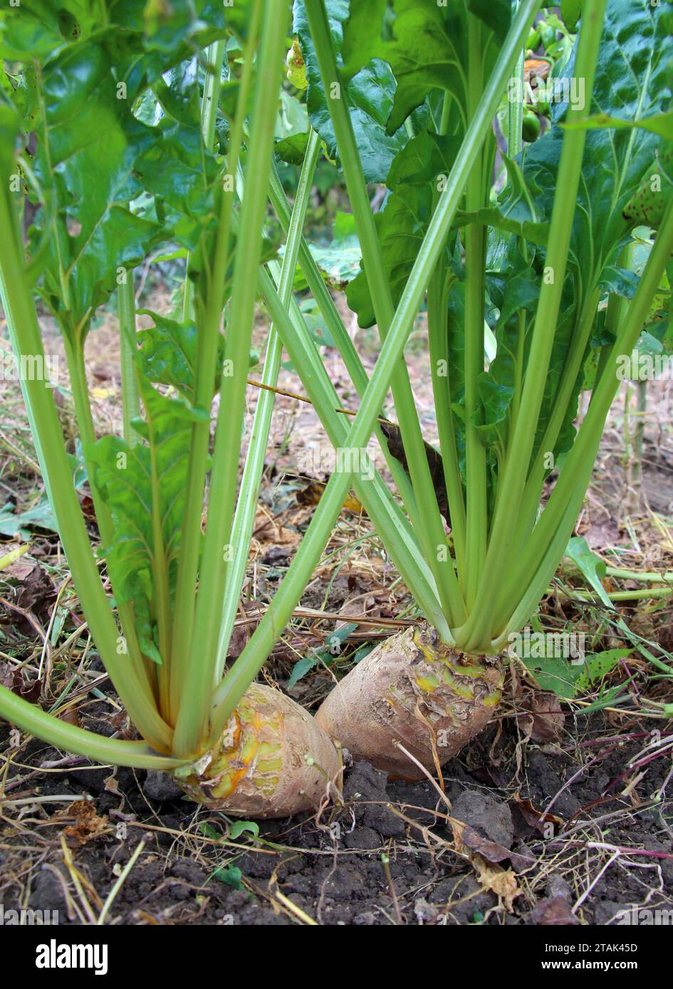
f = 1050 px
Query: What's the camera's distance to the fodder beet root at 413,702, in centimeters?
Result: Maybe 69.7 centimeters.
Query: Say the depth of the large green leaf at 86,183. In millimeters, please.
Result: Its depth is about 592 millimeters.
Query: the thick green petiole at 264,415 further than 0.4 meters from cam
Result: yes
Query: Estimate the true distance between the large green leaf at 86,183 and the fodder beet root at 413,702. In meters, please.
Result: Around 0.383 meters, point to point.
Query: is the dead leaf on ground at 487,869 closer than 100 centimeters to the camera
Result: yes
